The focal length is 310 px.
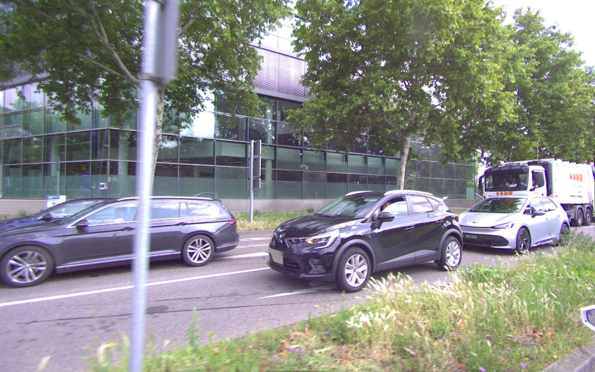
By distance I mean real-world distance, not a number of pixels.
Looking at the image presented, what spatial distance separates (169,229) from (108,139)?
3695cm

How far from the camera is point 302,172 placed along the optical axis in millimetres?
64066

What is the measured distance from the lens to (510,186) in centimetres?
1612

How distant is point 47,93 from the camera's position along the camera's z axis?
12.0 metres

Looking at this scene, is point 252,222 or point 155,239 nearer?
point 155,239

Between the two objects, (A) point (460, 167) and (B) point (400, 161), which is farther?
(A) point (460, 167)

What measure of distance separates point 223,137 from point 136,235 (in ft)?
60.2

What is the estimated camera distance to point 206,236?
21.6 ft

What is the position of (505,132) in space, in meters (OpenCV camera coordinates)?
(17.46, -4.57, 25.93)

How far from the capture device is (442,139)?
94.0 feet

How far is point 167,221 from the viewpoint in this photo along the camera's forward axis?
625 centimetres

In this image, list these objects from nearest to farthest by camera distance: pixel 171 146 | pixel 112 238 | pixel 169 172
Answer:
pixel 112 238 < pixel 169 172 < pixel 171 146

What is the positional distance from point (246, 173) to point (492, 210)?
203 ft

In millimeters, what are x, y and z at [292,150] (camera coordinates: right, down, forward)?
(-841, -4201, 35487)

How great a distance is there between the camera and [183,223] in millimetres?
6308

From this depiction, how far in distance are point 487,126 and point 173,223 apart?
1100 inches

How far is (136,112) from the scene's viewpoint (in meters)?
16.5

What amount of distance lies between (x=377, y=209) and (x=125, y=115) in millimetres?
15164

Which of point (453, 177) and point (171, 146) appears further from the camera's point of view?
point (453, 177)

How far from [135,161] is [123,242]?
651 inches

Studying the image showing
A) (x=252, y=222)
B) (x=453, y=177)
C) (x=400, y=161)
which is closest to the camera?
(x=252, y=222)

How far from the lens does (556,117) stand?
24025 millimetres

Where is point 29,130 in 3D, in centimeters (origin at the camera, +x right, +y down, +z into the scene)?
(-2196, -451, 2483)
